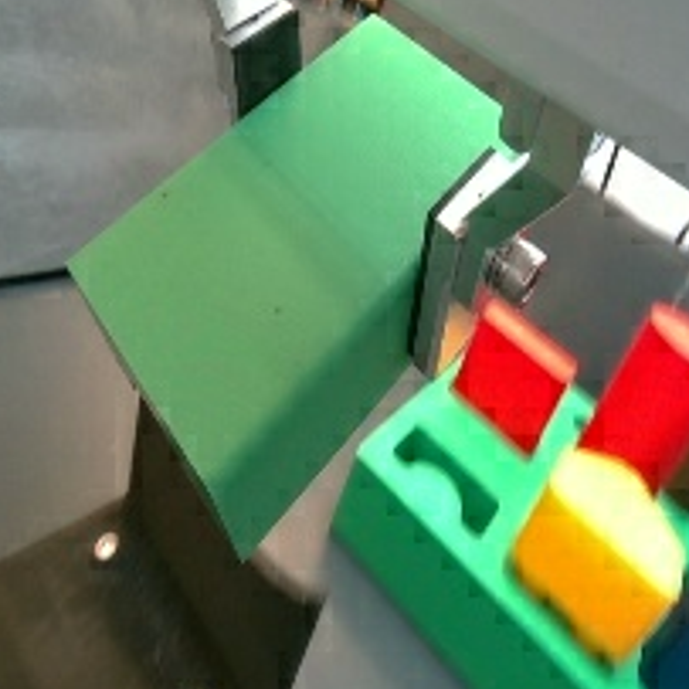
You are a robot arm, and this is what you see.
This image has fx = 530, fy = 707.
In camera coordinates, pixel column 582, row 32 has a depth of 63 mm.
Pixel column 347, row 83 is at a depth of 132 mm.
Measured point to point, pixel column 110, row 8 and pixel column 582, row 32 are 484 mm apart.
As the crow flies, pixel column 649, row 395 to pixel column 32, row 1 is 477 mm.
The Euclidean distance from pixel column 592, row 619 to pixel column 347, row 83 measures 226 mm.
Of pixel column 649, row 395 and pixel column 32, row 1, the shallower in depth is pixel column 649, row 395.
From the viewpoint of this photo, pixel column 110, row 8 is 445 mm away.
Pixel column 548, row 612 has a depth from the camera of 272 mm.
